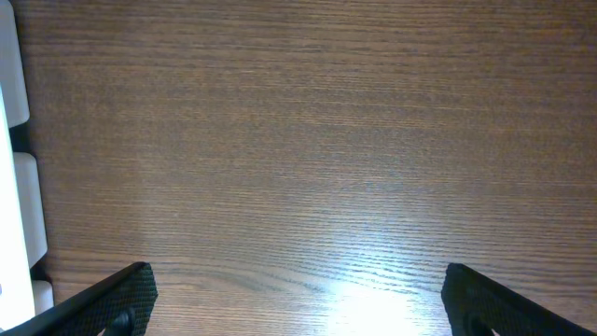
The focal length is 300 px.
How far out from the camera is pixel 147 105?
8.54 inches

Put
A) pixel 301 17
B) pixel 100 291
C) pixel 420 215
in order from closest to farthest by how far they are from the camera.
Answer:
pixel 100 291, pixel 301 17, pixel 420 215

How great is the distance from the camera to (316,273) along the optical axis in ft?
0.80

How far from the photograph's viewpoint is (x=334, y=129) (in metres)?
0.22

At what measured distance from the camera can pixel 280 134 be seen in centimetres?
22.1

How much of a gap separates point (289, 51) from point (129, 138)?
0.436 ft

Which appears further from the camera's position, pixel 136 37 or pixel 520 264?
pixel 520 264

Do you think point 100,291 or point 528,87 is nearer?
point 100,291

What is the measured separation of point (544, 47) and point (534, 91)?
0.03 meters

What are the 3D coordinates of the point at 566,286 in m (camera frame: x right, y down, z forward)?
(0.221, 0.097, 0.245)

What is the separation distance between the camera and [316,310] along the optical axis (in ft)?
0.82

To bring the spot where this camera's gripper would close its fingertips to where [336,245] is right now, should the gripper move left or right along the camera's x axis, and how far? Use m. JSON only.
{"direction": "right", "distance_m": 0.032}

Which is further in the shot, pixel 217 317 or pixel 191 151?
pixel 217 317

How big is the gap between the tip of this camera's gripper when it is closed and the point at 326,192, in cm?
13.8

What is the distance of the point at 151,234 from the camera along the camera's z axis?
0.24m

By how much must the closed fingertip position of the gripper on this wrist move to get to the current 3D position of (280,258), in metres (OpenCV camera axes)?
(-0.012, 0.038, 0.146)

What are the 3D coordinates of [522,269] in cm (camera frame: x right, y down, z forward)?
(18.4, 8.3, 24.2)

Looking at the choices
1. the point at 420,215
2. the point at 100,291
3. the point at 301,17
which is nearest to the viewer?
the point at 100,291

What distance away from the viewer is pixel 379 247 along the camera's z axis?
239mm

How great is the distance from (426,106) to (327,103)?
0.233 ft

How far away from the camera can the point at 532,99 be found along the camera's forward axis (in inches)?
8.46

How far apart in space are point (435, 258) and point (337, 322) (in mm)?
96

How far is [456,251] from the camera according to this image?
0.24 metres

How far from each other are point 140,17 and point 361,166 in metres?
0.19

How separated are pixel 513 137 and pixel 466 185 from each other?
47mm

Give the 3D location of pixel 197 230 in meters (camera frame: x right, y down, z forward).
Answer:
(-0.077, 0.049, 0.236)

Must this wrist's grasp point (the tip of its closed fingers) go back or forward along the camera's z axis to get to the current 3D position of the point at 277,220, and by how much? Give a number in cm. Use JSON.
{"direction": "forward", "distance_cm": 14.0}
